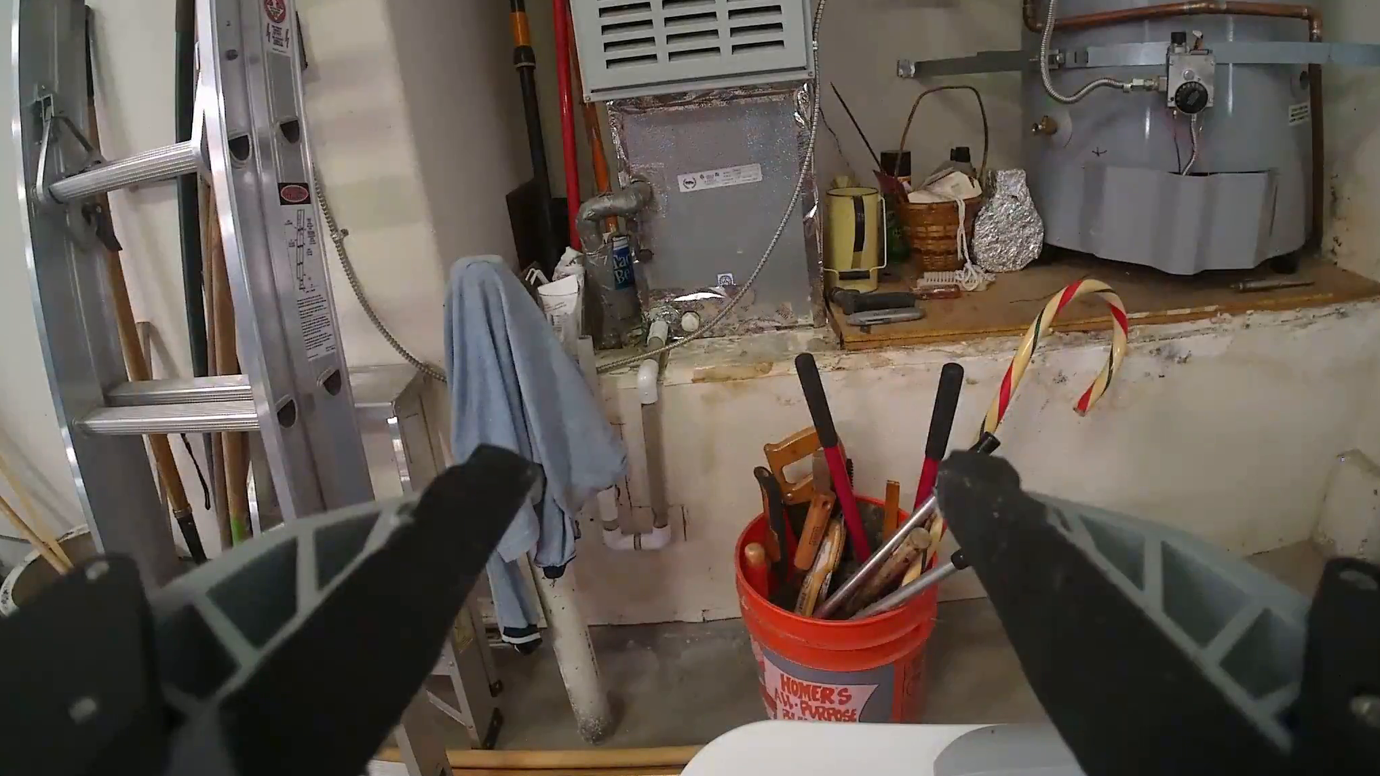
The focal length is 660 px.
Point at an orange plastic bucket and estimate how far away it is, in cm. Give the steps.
Position in the image: (823, 670)
Endpoints: (742, 615), (933, 625)
Size in pixels = sqrt((933 - 742)^2 + (625 - 615)^2) = 191 px
Real size: about 27.9 cm
Depth = focal length * real size / size in pixels = 660 * 27.9 / 191 = 96.4 cm
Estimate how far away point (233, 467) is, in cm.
104.7
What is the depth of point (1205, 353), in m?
1.12
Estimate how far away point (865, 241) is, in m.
1.30
